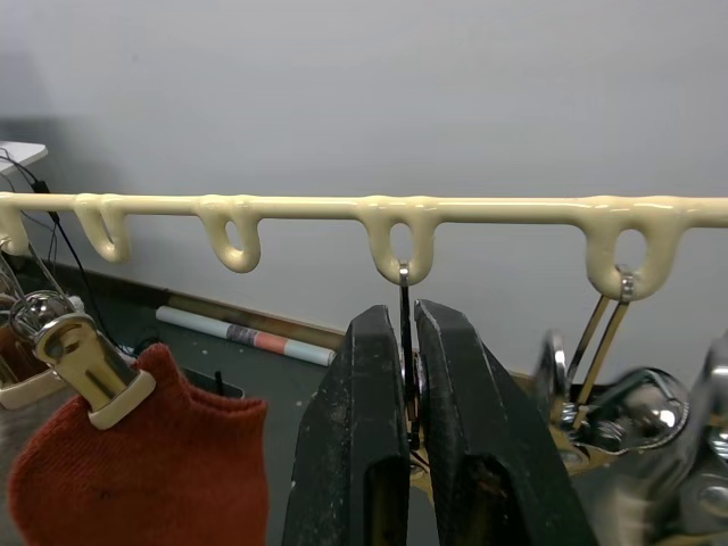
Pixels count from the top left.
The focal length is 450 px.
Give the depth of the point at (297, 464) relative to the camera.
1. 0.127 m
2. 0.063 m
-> 2
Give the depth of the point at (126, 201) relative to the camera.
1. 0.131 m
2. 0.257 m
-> 1
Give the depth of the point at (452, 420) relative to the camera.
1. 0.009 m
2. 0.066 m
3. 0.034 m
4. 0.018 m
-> 2
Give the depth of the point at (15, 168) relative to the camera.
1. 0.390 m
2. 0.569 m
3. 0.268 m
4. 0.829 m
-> 4
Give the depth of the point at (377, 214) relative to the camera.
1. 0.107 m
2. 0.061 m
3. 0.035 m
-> 1
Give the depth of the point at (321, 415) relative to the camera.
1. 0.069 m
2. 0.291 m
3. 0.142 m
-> 1
